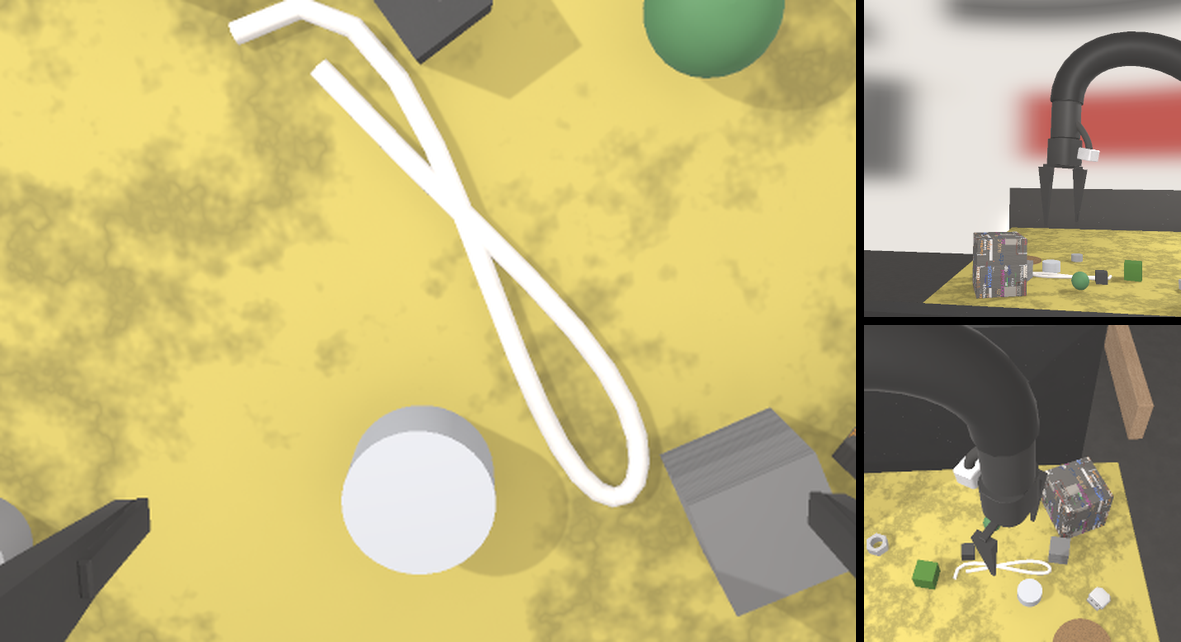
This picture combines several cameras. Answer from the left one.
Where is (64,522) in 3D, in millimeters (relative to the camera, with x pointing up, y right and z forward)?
(-57, -103, 259)

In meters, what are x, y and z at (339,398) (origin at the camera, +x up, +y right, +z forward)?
(-0.021, -0.024, 0.247)

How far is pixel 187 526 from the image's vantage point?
258mm

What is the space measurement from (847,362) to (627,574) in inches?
3.39

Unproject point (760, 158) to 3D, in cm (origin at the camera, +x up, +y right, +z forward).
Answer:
(4.2, 8.6, 22.7)

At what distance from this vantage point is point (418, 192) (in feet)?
0.764

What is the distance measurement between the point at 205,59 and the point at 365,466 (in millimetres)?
111

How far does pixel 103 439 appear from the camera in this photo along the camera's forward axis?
9.95 inches

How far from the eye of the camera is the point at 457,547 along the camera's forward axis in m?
0.234

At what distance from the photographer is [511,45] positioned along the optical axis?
0.732 feet

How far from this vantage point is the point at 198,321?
9.59 inches

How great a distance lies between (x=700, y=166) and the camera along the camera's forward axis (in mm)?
228

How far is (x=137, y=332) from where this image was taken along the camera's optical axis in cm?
24.5

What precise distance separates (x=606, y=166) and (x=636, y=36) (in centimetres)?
3.3

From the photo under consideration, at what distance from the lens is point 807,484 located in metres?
0.212
